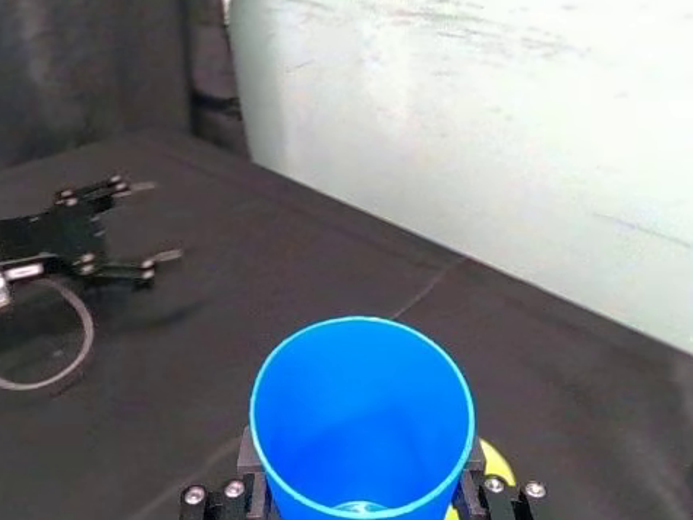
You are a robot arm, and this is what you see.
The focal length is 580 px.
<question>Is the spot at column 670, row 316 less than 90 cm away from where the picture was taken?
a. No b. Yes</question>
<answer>b</answer>
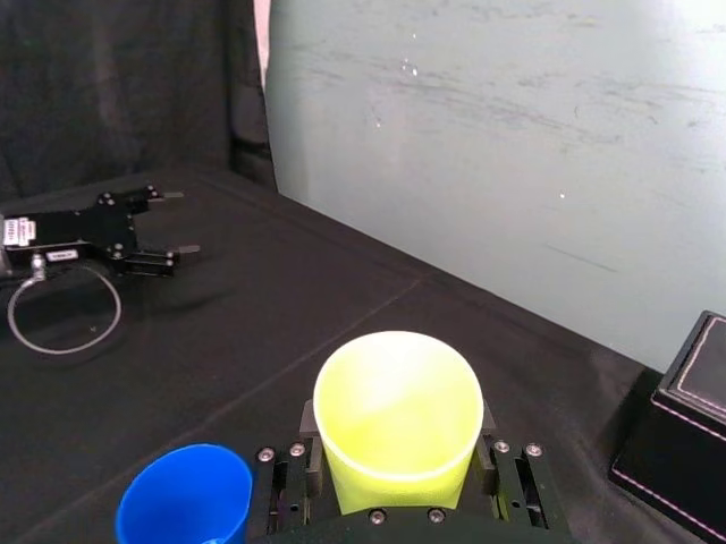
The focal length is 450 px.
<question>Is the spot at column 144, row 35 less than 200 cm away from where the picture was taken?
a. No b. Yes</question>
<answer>b</answer>
